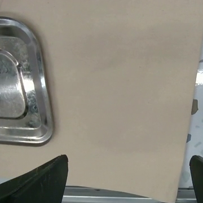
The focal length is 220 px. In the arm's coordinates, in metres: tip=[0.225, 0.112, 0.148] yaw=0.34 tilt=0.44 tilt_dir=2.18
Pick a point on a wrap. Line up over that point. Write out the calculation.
Wrap: pixel (127, 80)
Going straight down, the gripper lands at: (143, 99)
Offset right in the image: about -0.020 m
Offset up in the image: about 0.023 m
Image right, in the arm's axes = (cos(yaw), sin(yaw)) = (cos(0.34), sin(0.34)) = (0.943, 0.333)
Image up, in the arm's axes = (-sin(yaw), cos(yaw)) = (-0.333, 0.943)
Move = offset right * image right + offset up * image up = -0.020 * (0.943, 0.333) + 0.023 * (-0.333, 0.943) = (-0.027, 0.015) m
Goal = tip + move = (0.225, 0.112) + (-0.027, 0.015) = (0.198, 0.127) m
Length of the move = sqrt((-0.027)^2 + 0.015^2) = 0.031 m
Lined up before moving (within 0.02 m)? 0.031 >= 0.02, so no
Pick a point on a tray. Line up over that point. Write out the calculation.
Tray: pixel (39, 80)
Going straight down, the gripper lands at: (143, 99)
Offset right in the image: about -0.129 m
Offset up in the image: about 0.021 m
Image right, in the arm's axes = (cos(yaw), sin(yaw)) = (cos(0.34), sin(0.34)) = (0.943, 0.333)
Image up, in the arm's axes = (-sin(yaw), cos(yaw)) = (-0.333, 0.943)
Move = offset right * image right + offset up * image up = -0.129 * (0.943, 0.333) + 0.021 * (-0.333, 0.943) = (-0.129, -0.023) m
Goal = tip + move = (0.225, 0.112) + (-0.129, -0.023) = (0.096, 0.089) m
Length of the move = sqrt((-0.129)^2 + (-0.023)^2) = 0.131 m
Lined up before moving (within 0.02 m)? 0.131 >= 0.02, so no
